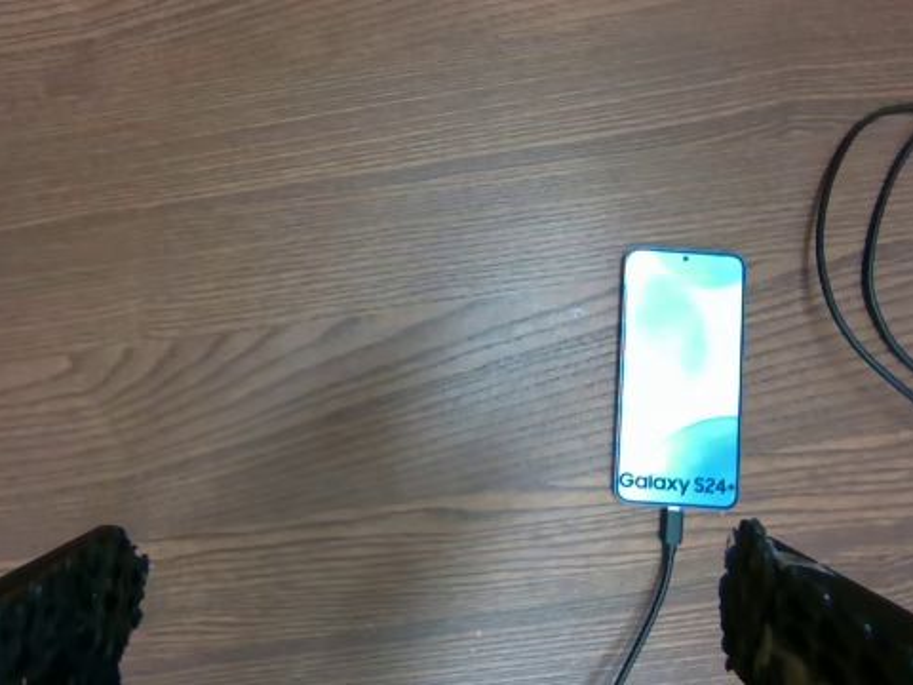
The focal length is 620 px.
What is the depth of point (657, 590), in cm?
37.8
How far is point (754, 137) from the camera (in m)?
0.403
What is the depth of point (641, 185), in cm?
40.1
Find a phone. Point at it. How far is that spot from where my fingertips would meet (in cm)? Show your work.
Where the fingertips would meet: at (432, 562), depth ≈ 9.5 cm
Phone: at (685, 284), depth ≈ 38.6 cm
Ahead = object depth - fingertip depth = 38.6 - 9.5 = 29.1 cm
Right of the fingertips ≈ 15.5 cm
Down from the fingertips ≈ -7.1 cm
Straight-line distance = sqrt(ahead^2 + right^2 + down^2) = sqrt(29.1^2 + 15.5^2 + (-7.1)^2) = 33.7 cm
